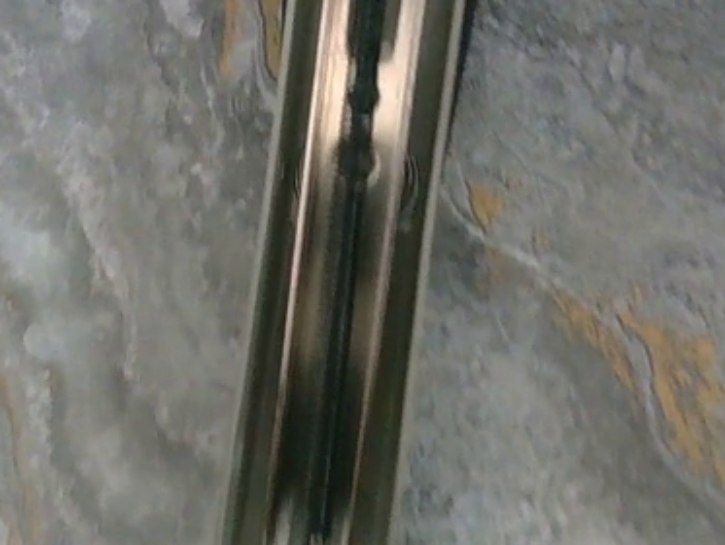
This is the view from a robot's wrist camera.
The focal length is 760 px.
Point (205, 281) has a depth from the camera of 13 cm.
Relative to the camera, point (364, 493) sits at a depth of 10 cm.
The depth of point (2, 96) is 13 cm.
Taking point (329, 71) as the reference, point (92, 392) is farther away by 3 cm.
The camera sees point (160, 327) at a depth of 13 cm.
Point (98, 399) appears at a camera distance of 13 cm.
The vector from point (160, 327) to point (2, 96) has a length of 5 cm.
